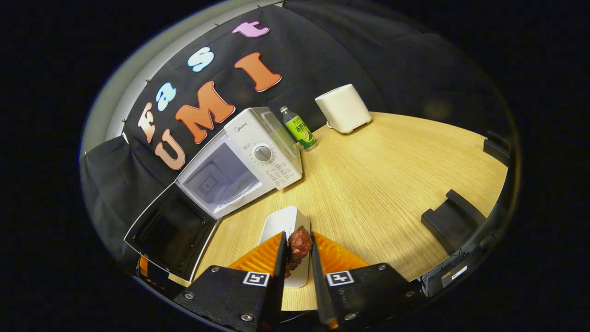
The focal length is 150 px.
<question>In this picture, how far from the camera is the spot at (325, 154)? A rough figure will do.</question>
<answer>0.44 metres.</answer>
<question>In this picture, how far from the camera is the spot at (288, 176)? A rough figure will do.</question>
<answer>0.37 metres.</answer>
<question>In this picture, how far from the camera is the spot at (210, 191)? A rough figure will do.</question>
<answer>0.52 metres.</answer>
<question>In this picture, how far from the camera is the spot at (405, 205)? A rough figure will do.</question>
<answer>0.15 metres.</answer>
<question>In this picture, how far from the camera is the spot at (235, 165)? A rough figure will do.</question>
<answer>0.60 metres.</answer>
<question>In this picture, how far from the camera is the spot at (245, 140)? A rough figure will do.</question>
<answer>0.32 metres.</answer>
